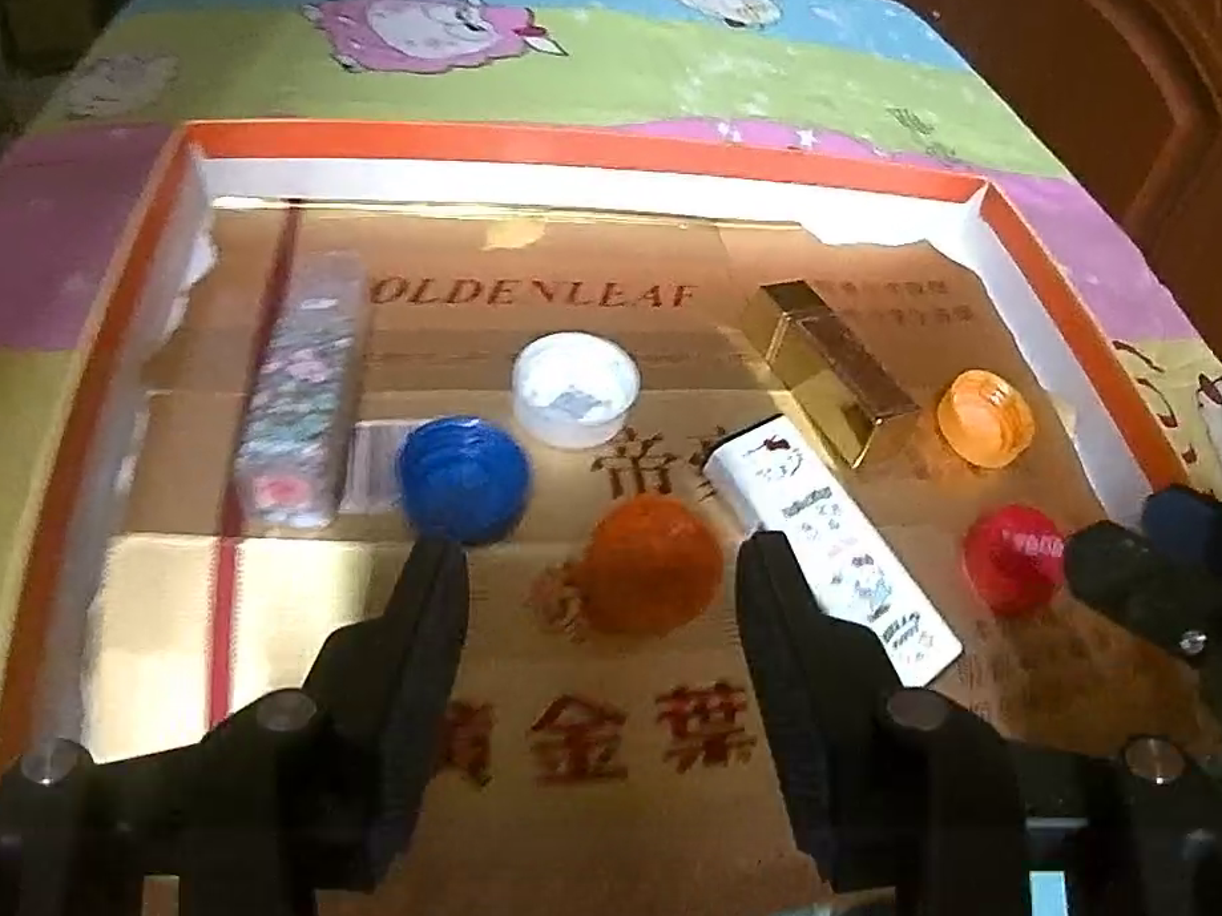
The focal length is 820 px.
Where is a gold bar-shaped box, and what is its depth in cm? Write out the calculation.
Position in the image: (813, 352)
Edge pixels: (794, 397), (859, 340)
Span in the image = sqrt((859 - 794)^2 + (397 - 340)^2) = 86 px
Real span: about 2.4 cm
Distance from the camera = focal length * real span / span in the image = 820 * 2.4 / 86 = 22.9 cm
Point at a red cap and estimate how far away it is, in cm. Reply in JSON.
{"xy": [1012, 551], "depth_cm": 19.2}
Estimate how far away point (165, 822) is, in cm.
6.4
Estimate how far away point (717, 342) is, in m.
0.243
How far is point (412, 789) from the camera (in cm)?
7.6
